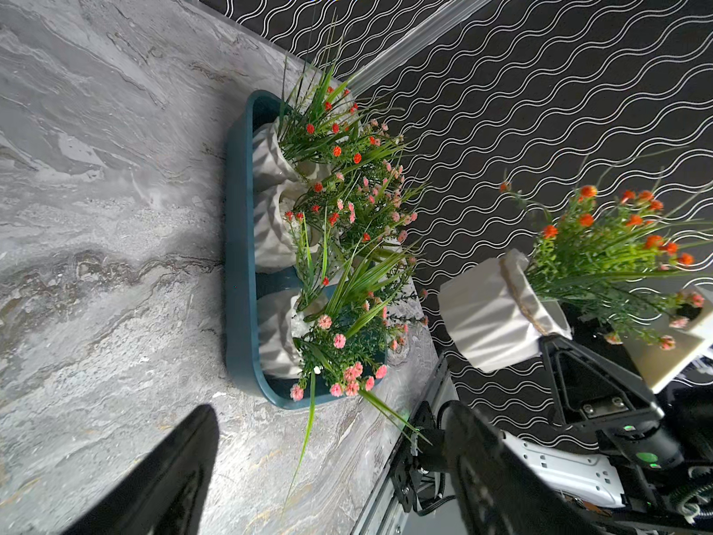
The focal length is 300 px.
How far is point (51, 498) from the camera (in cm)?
19.7
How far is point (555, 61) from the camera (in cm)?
60.2
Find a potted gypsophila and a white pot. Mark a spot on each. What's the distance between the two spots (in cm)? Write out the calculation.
Potted gypsophila: at (612, 244), depth ≈ 26.1 cm
White pot: at (490, 329), depth ≈ 28.0 cm
Gap in the image plane ≈ 12.2 cm
Depth gap = 28.0 − 26.1 = 1.9 cm
Straight-line distance = √(gap in the image plane² + depth gap²) = √(12.2² + 1.9²) = 12.3 cm
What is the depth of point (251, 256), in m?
0.290
